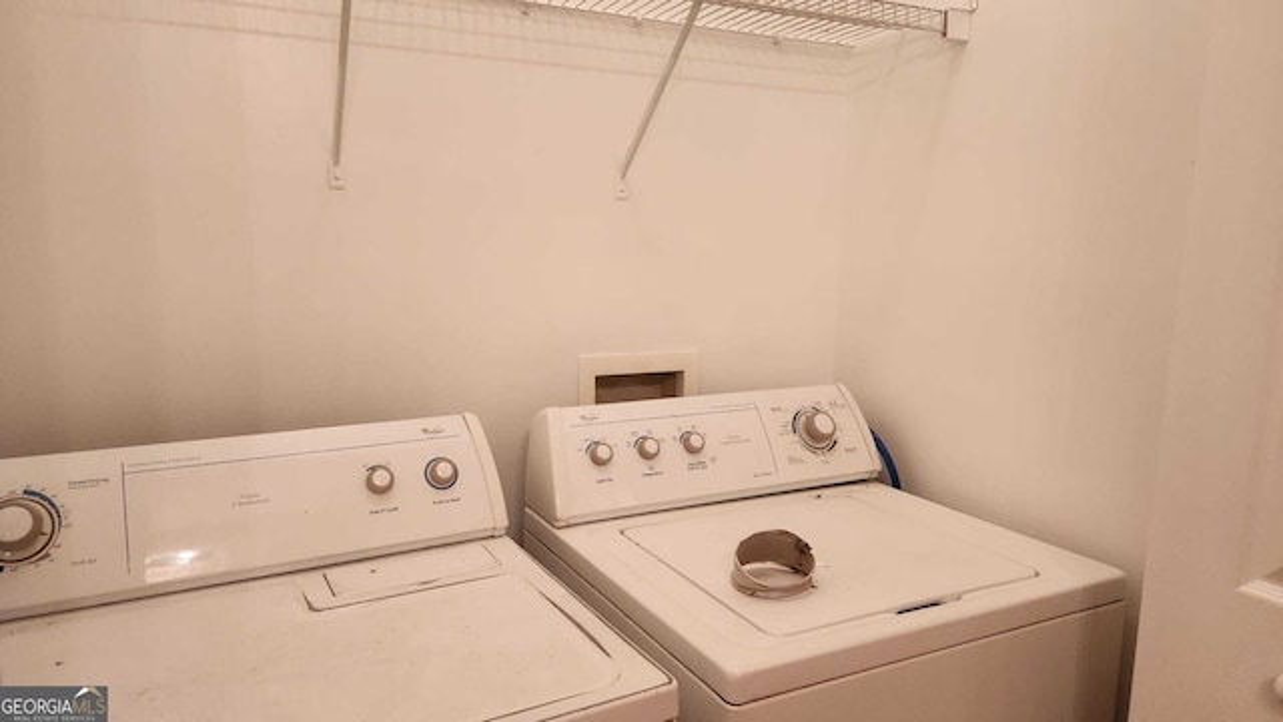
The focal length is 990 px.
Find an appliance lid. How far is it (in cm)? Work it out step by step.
Location: (842, 560)
Endpoints: (622, 532), (1035, 576)
Size in pixels = √((1035 − 622)² + (576 − 532)²) = 415 px
Actual size ≈ 61.6 cm
Distance from the camera = focal length × actual size / size in pixels = 990 × 61.6 / 415 = 146.9 cm
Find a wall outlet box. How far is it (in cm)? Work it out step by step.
Location: (636, 376)
Endpoints: (580, 380), (696, 372)
Size in pixels = √((696 − 580)² + (380 − 372)²) = 116 px
Actual size ≈ 22.5 cm
Distance from the camera = focal length × actual size / size in pixels = 990 × 22.5 / 116 = 192.0 cm
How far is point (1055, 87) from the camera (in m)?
1.61
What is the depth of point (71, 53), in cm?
143.7
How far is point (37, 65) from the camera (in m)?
1.42
